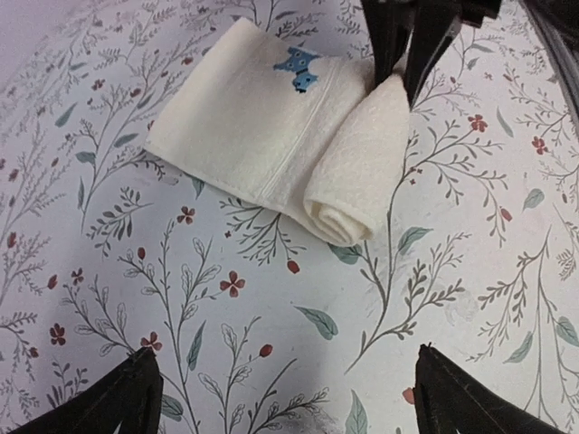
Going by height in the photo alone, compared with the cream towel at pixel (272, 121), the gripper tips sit lower.
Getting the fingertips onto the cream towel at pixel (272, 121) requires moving 1.1 centimeters left, 5.5 centimeters up and 14.9 centimeters forward.
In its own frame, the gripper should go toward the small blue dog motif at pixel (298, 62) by 0.8 centimeters right and 9.7 centimeters up.
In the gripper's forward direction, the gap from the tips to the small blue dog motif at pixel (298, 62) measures 18.5 centimeters.
